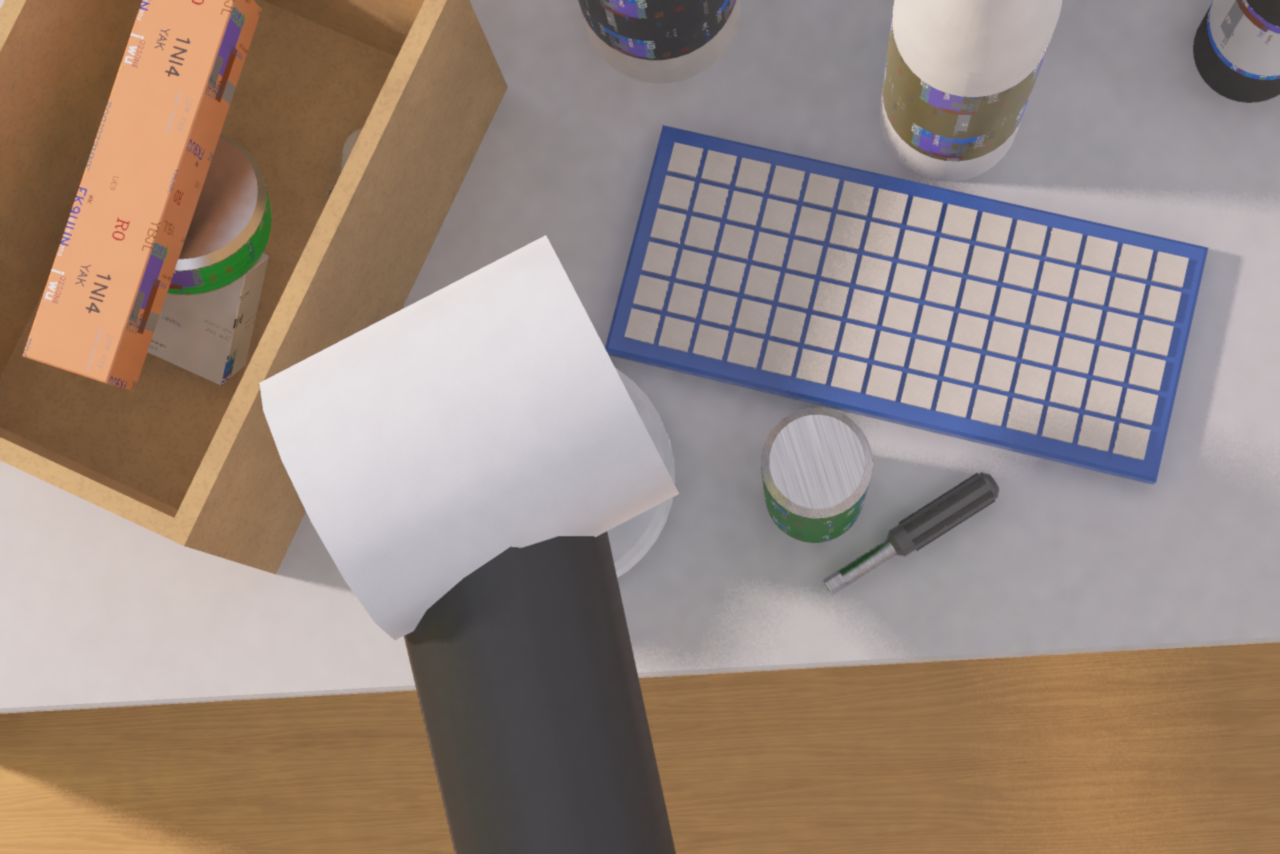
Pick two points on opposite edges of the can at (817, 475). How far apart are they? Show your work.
Physical size: about 5.1 cm
Edge pixels: (762, 475), (871, 475)
Size in the image = 871 - 762 = 109 px
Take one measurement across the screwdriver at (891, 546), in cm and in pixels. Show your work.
Physical size: about 10.5 cm
Edge pixels: (827, 587), (995, 481)
Size in the image = sqrt((995 - 827)^2 + (587 - 481)^2) = 199 px
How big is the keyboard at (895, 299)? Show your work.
Physical size: about 30.0 cm
Edge pixels: (633, 239), (1181, 366)
Size in the image = sqrt((1181 - 633)^2 + (366 - 239)^2) = 563 px
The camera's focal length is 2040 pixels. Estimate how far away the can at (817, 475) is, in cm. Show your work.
Distance from the camera = focal length * physical size / size in the image = 2040 * 5.1 / 109 = 95.4 cm
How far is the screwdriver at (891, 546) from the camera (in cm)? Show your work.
Distance from the camera = focal length * physical size / size in the image = 2040 * 10.5 / 199 = 107.6 cm
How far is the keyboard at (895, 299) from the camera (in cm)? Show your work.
Distance from the camera = focal length * physical size / size in the image = 2040 * 30.0 / 563 = 108.7 cm
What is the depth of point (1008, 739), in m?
1.78
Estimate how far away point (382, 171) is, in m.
0.99
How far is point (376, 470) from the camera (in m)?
0.64
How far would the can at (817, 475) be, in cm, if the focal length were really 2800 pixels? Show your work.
Distance from the camera = focal length * physical size / size in the image = 2800 * 5.1 / 109 = 131.0 cm
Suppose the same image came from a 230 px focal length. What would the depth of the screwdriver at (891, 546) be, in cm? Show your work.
Distance from the camera = focal length * physical size / size in the image = 230 * 10.5 / 199 = 12.1 cm
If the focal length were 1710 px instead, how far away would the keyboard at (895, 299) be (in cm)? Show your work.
Distance from the camera = focal length * physical size / size in the image = 1710 * 30.0 / 563 = 91.1 cm
